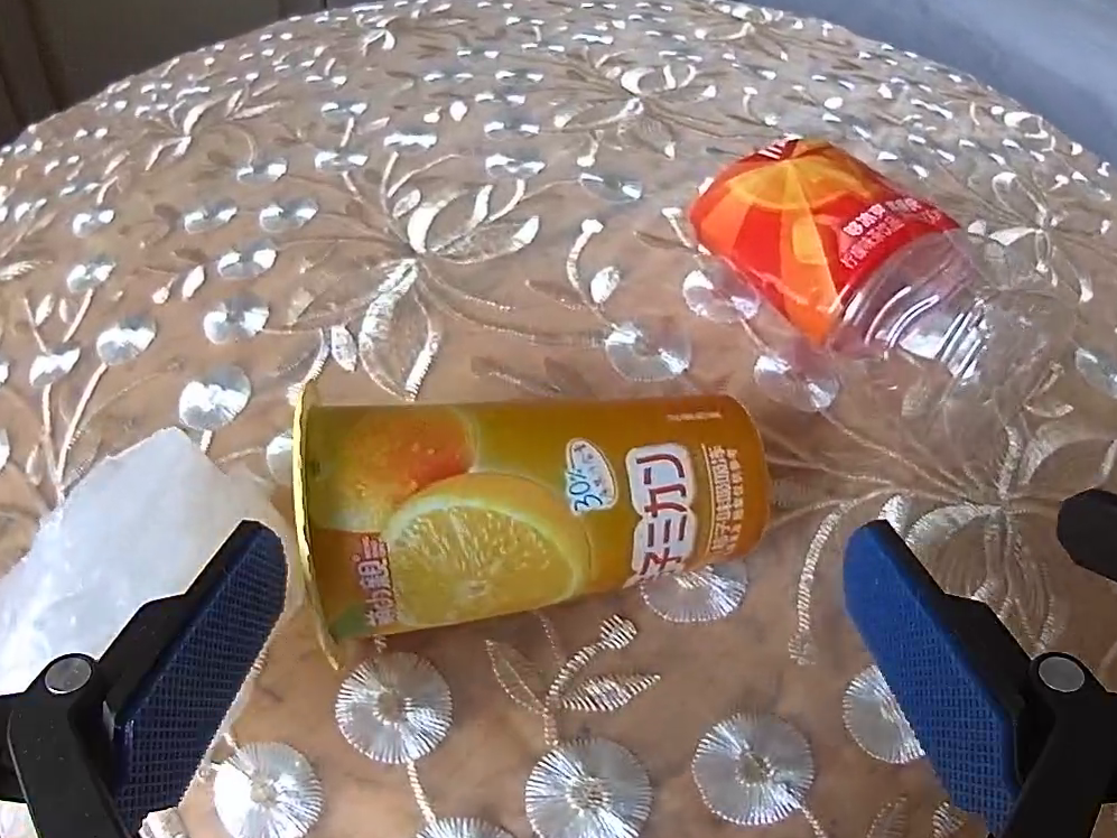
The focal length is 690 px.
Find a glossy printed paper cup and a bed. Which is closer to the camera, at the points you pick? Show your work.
Glossy printed paper cup: at (529, 514), depth ≈ 11.4 cm
Bed: at (1061, 33), depth ≈ 64.0 cm
Depths: 11.4 < 64.0
Answer: glossy printed paper cup
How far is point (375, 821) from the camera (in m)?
0.108
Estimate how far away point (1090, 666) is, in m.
0.117
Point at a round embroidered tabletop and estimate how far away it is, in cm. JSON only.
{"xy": [445, 133], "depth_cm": 29.7}
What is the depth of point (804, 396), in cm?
18.3
